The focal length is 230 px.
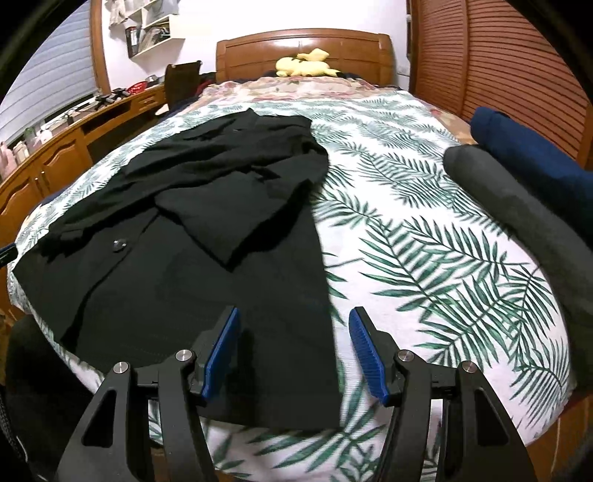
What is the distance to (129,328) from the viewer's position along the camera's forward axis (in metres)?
0.124

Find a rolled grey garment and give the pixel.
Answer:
(518, 207)

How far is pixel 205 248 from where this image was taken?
0.177 metres

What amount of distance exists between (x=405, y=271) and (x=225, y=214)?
148 millimetres

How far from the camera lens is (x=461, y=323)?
0.387 feet

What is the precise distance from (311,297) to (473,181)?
262 millimetres

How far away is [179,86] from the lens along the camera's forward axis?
3.179 ft

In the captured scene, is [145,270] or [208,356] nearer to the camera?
[208,356]

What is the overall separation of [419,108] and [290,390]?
29.59 inches

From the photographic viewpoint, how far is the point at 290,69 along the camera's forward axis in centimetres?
121.4

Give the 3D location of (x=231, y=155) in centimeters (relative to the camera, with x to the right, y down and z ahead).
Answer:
(-9.2, -14.2, 30.8)

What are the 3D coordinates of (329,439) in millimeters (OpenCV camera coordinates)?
(18, 93, 87)

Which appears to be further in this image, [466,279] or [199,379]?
[466,279]

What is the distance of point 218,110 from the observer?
2.374 ft

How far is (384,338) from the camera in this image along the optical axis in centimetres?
8.7

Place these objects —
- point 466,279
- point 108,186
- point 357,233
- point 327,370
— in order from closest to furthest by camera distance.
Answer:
point 327,370 → point 466,279 → point 357,233 → point 108,186

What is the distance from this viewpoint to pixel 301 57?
47.29 inches

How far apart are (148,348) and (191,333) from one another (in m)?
0.033
